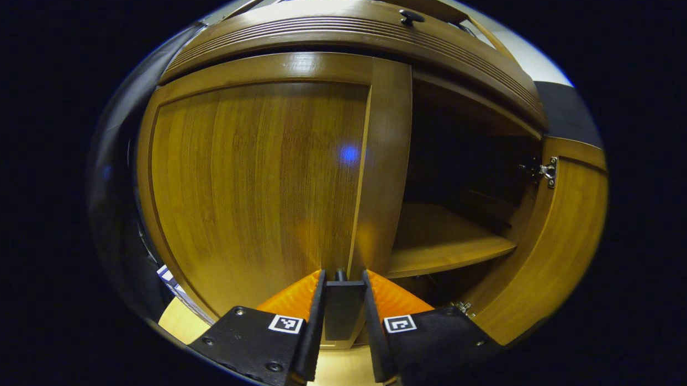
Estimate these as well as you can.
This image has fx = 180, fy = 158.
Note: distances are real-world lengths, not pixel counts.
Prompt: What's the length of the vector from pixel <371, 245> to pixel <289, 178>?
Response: 8.2 centimeters

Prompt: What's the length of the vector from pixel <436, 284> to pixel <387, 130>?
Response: 51.8 centimeters

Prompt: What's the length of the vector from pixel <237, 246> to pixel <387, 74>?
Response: 19.1 centimeters

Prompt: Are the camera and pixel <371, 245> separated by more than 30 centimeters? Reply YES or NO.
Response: NO

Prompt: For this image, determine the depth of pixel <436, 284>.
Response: 40.0 centimeters

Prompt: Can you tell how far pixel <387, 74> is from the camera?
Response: 9.2 centimeters

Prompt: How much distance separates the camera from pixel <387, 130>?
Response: 10.5 centimeters

